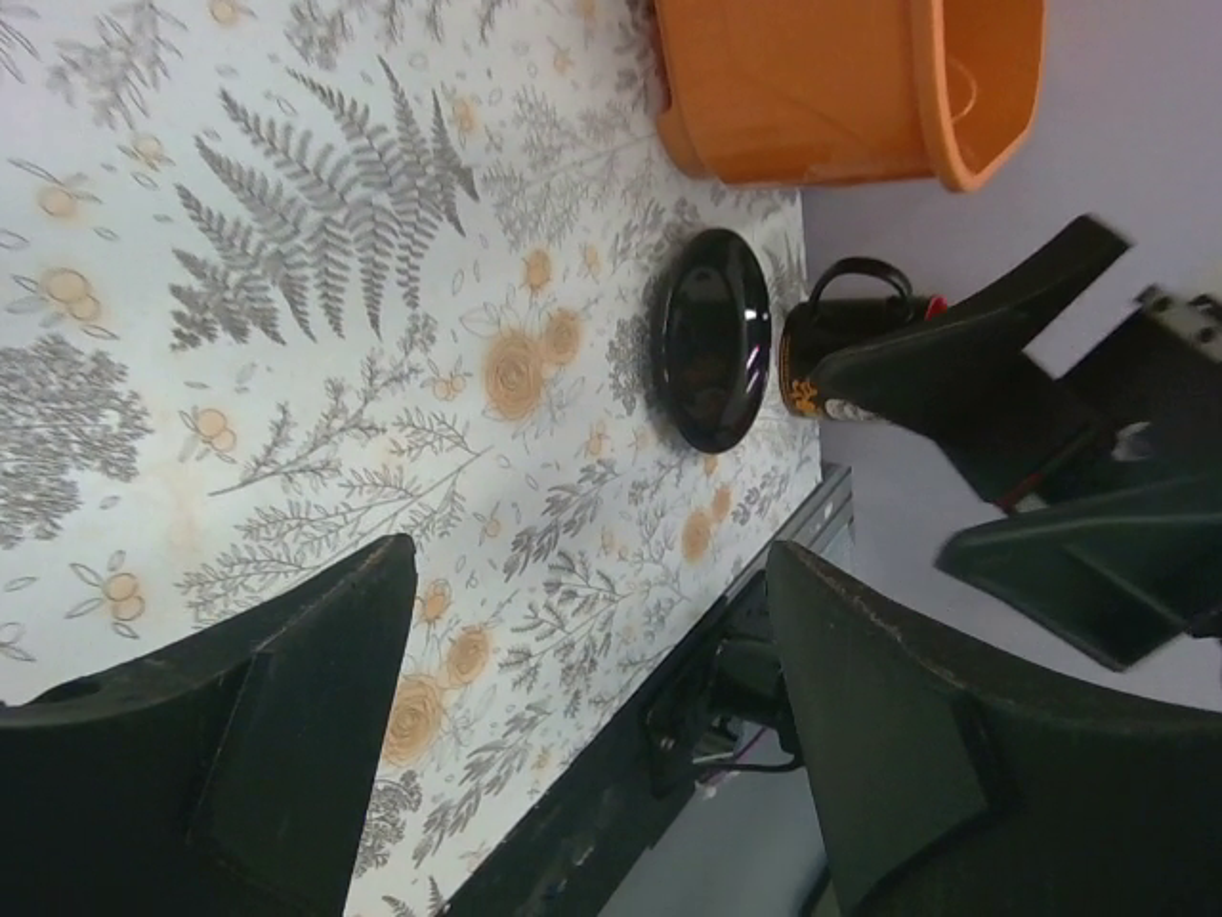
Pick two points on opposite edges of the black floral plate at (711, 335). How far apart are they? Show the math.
Actual span ≈ 14.5 cm
Edges: (711, 230), (711, 451)
Span in pixels = 451 - 230 = 221 px
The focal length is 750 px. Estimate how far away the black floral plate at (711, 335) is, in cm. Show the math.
Distance = focal length · actual span / span in pixels = 750 · 14.5 / 221 = 49.2 cm
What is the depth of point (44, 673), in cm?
22.8
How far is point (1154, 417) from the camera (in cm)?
25.0
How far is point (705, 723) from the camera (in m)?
0.569
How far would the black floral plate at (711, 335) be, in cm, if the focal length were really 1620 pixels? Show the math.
Distance = focal length · actual span / span in pixels = 1620 · 14.5 / 221 = 106.3 cm
